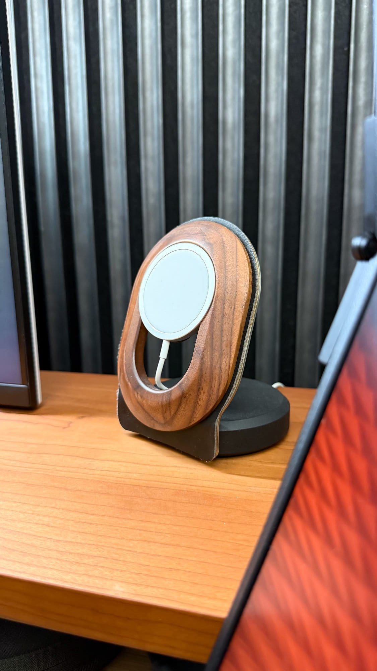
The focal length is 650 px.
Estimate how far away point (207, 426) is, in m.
0.35
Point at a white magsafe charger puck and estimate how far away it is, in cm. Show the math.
Location: (176, 291)
Edge pixels: (160, 339), (192, 243)
Size in pixels = sqrt((192 - 160)^2 + (339 - 243)^2) = 101 px
True size ≈ 5.6 cm
Distance from the camera = focal length * true size / size in pixels = 650 * 5.6 / 101 = 36.0 cm
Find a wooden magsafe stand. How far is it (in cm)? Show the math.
Location: (212, 365)
Edge pixels: (198, 457), (212, 220)
Size in pixels = sqrt((212 - 198)^2 + (457 - 220)^2) = 237 px
True size ≈ 12.9 cm
Distance from the camera = focal length * true size / size in pixels = 650 * 12.9 / 237 = 35.4 cm
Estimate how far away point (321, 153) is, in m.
0.48
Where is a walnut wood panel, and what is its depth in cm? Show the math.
Location: (208, 336)
Edge pixels: (158, 426), (229, 231)
Size in pixels = sqrt((229 - 158)^2 + (426 - 231)^2) = 208 px
True size ≈ 11.1 cm
Distance from the camera = focal length * true size / size in pixels = 650 * 11.1 / 208 = 34.7 cm
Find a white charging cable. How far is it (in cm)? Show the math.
Location: (162, 363)
Edge pixels: (159, 388), (166, 340)
Size in pixels = sqrt((166 - 159)^2 + (388 - 340)^2) = 49 px
True size ≈ 2.8 cm
Distance from the camera = focal length * true size / size in pixels = 650 * 2.8 / 49 = 37.1 cm
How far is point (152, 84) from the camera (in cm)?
49.3
